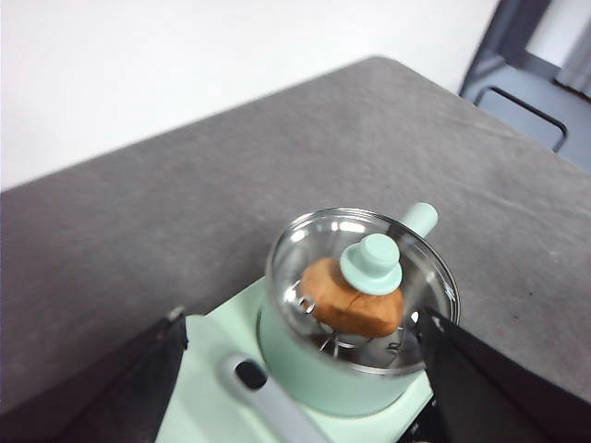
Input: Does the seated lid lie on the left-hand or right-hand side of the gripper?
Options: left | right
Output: right
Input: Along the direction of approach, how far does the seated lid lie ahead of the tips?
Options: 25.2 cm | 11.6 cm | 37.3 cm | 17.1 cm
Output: 17.1 cm
